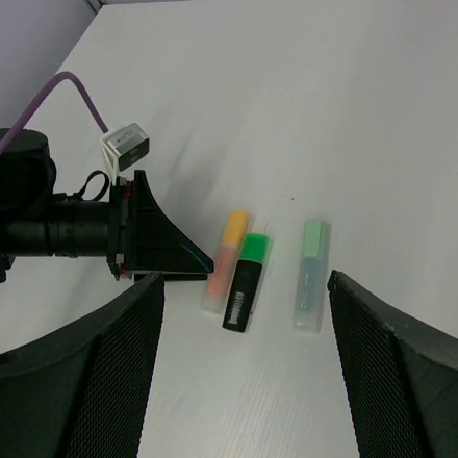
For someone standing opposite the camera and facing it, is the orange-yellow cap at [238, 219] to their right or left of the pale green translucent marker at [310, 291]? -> Right.
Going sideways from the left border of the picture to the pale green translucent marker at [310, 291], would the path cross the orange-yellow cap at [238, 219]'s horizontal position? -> Yes.
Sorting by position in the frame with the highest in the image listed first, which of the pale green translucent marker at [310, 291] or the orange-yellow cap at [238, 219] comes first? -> The orange-yellow cap.
